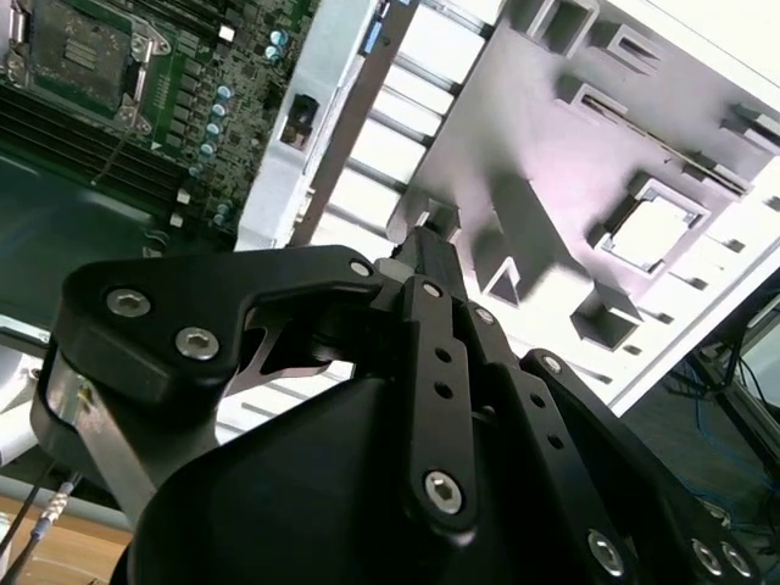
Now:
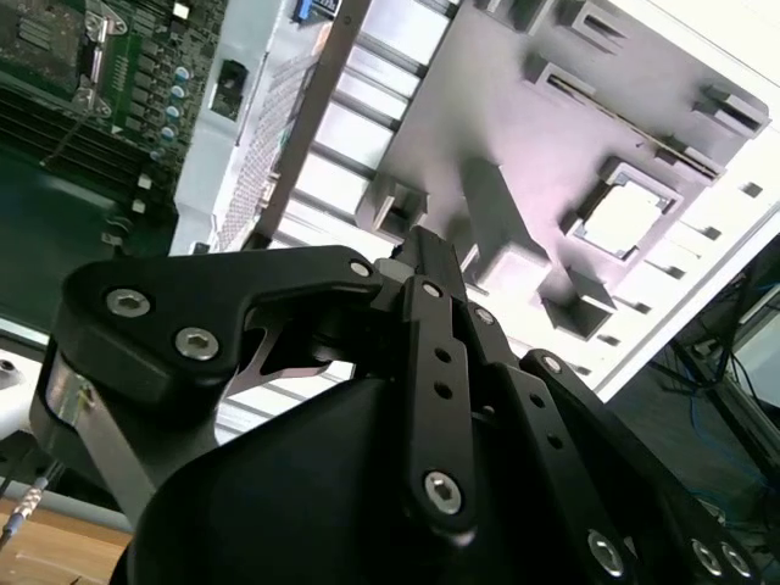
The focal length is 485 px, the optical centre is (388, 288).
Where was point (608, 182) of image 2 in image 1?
[637, 197]
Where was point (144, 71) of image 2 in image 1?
[186, 90]
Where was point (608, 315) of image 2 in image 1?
[635, 326]
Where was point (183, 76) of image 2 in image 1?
[224, 94]
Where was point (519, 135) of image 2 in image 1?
[550, 152]
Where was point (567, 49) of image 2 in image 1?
[601, 70]
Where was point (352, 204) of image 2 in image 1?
[384, 218]
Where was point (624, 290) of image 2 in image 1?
[647, 301]
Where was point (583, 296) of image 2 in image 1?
[610, 308]
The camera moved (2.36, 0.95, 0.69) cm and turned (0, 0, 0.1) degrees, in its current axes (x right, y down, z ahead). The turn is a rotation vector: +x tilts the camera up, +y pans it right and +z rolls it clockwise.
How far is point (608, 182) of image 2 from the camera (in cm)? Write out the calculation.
Match in image 1: (637, 197)
Lens distortion: small
Without the rotation = (637, 197) rotated by (0, 0, -0.1) degrees = (637, 197)
Disparity in x = 637 - 608 = 29 px
Pixels from centre = 637 - 388 = 249 px
Depth = (focal length * move right - pixels from centre * move ahead) / disparity = (485 * 2.36 - 249 * 0.69) / 29 = (1144.6 - 171.81) / 29 = 972.79 / 29 = 33.5 cm
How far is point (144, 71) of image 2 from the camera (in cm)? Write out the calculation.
Match in image 1: (186, 90)
Lens distortion: small
Without the rotation = (186, 90) rotated by (0, 0, -0.1) degrees = (186, 90)
Disparity in x = 186 - 144 = 42 px
Pixels from centre = 186 - 388 = -202 px
Depth = (focal length * move right - pixels from centre * move ahead) / disparity = (485 * 2.36 - (-202) * 0.69) / 42 = (1144.6 - (-139.38)) / 42 = 1283.98 / 42 = 30.6 cm
